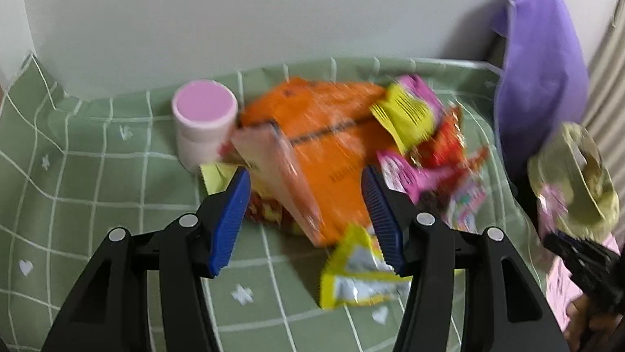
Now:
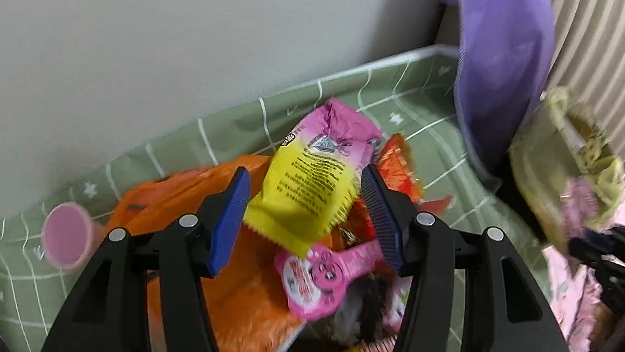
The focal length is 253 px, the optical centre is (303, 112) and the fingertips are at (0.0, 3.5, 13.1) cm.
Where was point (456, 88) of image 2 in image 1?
[496, 101]
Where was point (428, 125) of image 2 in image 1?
[474, 117]
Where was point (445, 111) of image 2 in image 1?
[486, 117]
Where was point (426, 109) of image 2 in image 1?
[474, 109]
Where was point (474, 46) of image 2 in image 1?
[513, 71]
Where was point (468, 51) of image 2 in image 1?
[508, 73]
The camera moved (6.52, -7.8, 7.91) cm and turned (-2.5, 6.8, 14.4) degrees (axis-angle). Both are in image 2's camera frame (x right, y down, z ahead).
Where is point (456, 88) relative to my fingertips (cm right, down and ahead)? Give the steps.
Same point in image 1: (496, 101)
Lens distortion: too large to triangulate
Estimated depth ≈ 24.7 cm
Right of the camera ≈ 17.4 cm
Down from the camera ≈ -2.7 cm
Offset = (right, down, depth) - fingertips = (17.4, -2.7, 24.7) - (0.0, 3.5, 13.1) = (17.4, -6.2, 11.6) cm
Is that point where the fingertips would close? no
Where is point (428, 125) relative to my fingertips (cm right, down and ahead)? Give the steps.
Same point in image 1: (474, 117)
Lens distortion: too large to triangulate
Estimated depth ≈ 24.2 cm
Right of the camera ≈ 13.2 cm
Down from the camera ≈ 1.3 cm
Offset = (right, down, depth) - fingertips = (13.2, 1.3, 24.2) - (0.0, 3.5, 13.1) = (13.2, -2.2, 11.1) cm
Is that point where the fingertips would close? no
